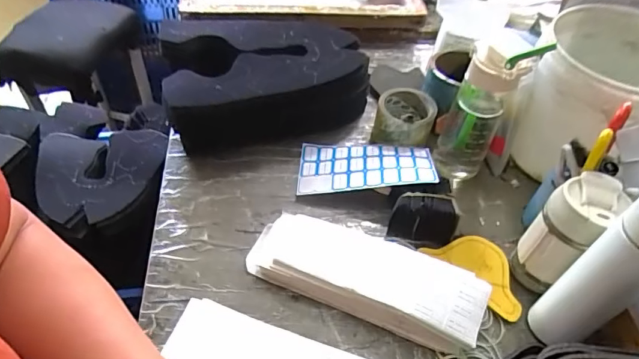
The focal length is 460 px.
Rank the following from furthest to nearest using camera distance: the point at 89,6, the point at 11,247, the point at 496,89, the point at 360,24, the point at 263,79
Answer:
the point at 89,6 → the point at 360,24 → the point at 263,79 → the point at 496,89 → the point at 11,247

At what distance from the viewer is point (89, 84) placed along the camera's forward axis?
3.950 ft

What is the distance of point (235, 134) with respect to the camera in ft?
2.374

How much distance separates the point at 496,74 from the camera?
59.0 cm

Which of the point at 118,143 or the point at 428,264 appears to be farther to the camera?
the point at 118,143

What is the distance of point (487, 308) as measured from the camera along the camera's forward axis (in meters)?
0.559

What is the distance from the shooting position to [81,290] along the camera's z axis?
32.3cm

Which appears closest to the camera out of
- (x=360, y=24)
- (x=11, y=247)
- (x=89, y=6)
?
(x=11, y=247)

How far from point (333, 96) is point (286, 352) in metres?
0.397

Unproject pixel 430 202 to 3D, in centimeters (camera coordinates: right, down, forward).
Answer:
(14.8, 3.3, 62.2)

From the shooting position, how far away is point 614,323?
1.601 feet

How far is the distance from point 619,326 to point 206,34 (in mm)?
696

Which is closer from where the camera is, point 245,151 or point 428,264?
point 428,264

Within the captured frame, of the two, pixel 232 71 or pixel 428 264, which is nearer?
pixel 428 264

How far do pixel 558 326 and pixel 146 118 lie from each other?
764mm

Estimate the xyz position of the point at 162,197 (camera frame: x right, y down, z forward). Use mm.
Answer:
(-226, 27, 650)

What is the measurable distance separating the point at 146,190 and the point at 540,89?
616mm

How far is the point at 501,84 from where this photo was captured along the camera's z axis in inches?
23.60

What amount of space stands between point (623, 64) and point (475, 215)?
331 millimetres

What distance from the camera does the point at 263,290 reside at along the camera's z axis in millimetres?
571

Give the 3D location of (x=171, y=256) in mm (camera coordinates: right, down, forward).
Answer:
(-195, 102, 588)

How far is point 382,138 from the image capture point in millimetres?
755

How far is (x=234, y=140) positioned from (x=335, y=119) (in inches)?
6.63
